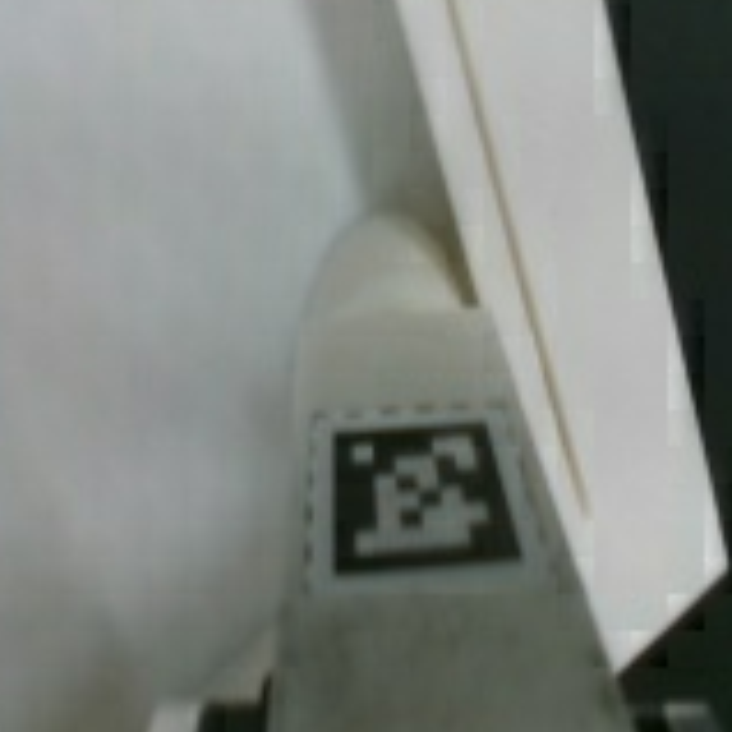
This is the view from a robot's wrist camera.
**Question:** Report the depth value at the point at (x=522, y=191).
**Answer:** 0.118 metres

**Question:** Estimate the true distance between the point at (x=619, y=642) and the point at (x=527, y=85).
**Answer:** 0.062 metres

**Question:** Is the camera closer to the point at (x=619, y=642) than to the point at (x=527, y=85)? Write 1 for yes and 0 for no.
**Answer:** 0

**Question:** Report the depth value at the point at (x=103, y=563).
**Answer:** 0.155 metres

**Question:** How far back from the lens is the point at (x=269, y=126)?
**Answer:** 0.139 metres

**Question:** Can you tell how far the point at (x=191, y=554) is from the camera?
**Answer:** 0.155 metres

